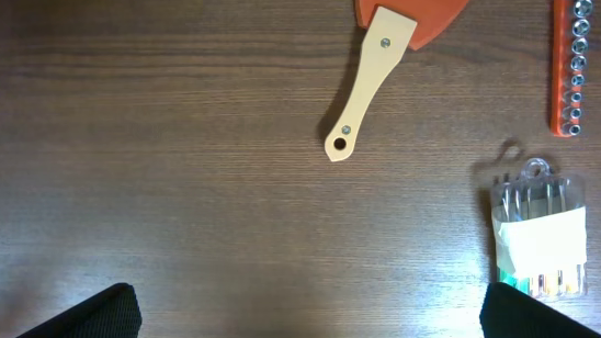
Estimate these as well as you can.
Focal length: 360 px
- The arm sets a ruler down so it separates the socket rail at pixel (x=570, y=56) from the scraper at pixel (x=380, y=75). Which side of the ruler is the socket rail at pixel (x=570, y=56) on in the image, right or left?
- right
- If the scraper at pixel (x=380, y=75) had been mistakenly moved to exactly where the socket rail at pixel (x=570, y=56) is, which way would it need to go back in the image, right or left?
- left
